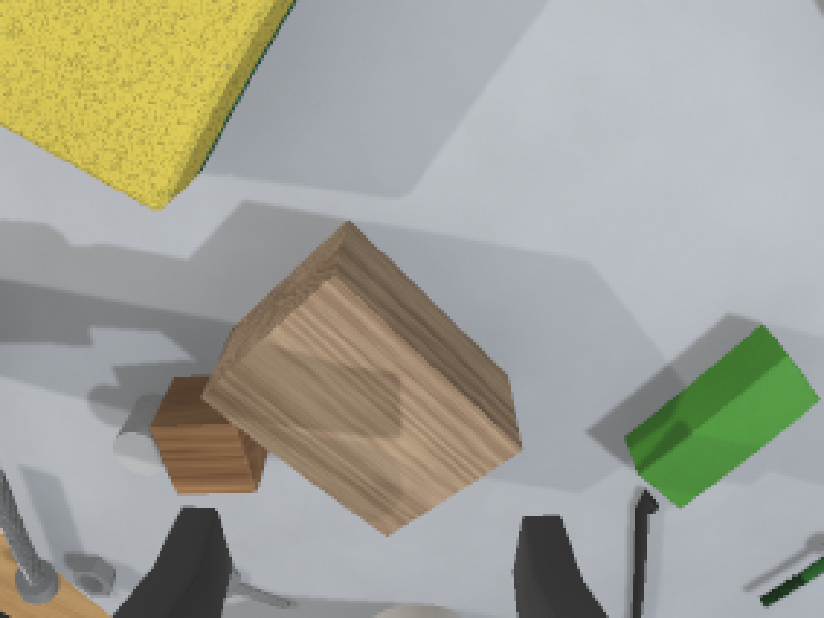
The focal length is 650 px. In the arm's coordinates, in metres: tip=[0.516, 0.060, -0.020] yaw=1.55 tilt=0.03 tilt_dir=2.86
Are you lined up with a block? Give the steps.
Block: pixel (367, 387)
Where the gripper would land: (377, 425)
Error right in the picture ≈ -0.003 m
Error up in the picture ≈ 0.013 m
Picture right, in the arm's axes = (cos(yaw), sin(yaw)) = (cos(1.55), sin(1.55)) = (0.021, 1.000)
Picture up, in the arm's axes = (-sin(yaw), cos(yaw)) = (-1.000, 0.021)
Move = error right * picture right + error up * picture up = -0.003 * (0.021, 1.000) + 0.013 * (-1.000, 0.021) = (-0.013, -0.003) m
Goal = tip + move = (0.516, 0.060) + (-0.013, -0.003) = (0.503, 0.057) m
Distance to move = sqrt((-0.013)^2 + (-0.003)^2) = 0.013 m
Lined up (within 0.02 m)? 0.013 < 0.02, so yes
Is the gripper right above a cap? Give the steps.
Cap: pixel (137, 439)
Where the gripper would land: (377, 425)
Error right in the picture ≈ -0.084 m
Error up in the picture ≈ -0.023 m
Picture right, in the arm's axes = (cos(yaw), sin(yaw)) = (cos(1.55), sin(1.55)) = (0.021, 1.000)
Picture up, in the arm's axes = (-sin(yaw), cos(yaw)) = (-1.000, 0.021)
Move = error right * picture right + error up * picture up = -0.084 * (0.021, 1.000) + (-0.023) * (-1.000, 0.021) = (0.021, -0.084) m
Goal = tip + move = (0.516, 0.060) + (0.021, -0.084) = (0.537, -0.024) m
Distance to move = sqrt(0.021^2 + (-0.084)^2) = 0.087 m
Lined up (within 0.02 m)? 0.087 >= 0.02, so no
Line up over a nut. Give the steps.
Nut: pixel (100, 570)
Where the gripper would land: (377, 425)
Error right in the picture ≈ -0.138 m
Error up in the picture ≈ -0.120 m
Picture right, in the arm's axes = (cos(yaw), sin(yaw)) = (cos(1.55), sin(1.55)) = (0.021, 1.000)
Picture up, in the arm's axes = (-sin(yaw), cos(yaw)) = (-1.000, 0.021)
Move = error right * picture right + error up * picture up = -0.138 * (0.021, 1.000) + (-0.120) * (-1.000, 0.021) = (0.117, -0.141) m
Goal = tip + move = (0.516, 0.060) + (0.117, -0.141) = (0.633, -0.081) m
Distance to move = sqrt(0.117^2 + (-0.141)^2) = 0.183 m
Lined up already (within 0.02 m)? 0.183 >= 0.02, so no
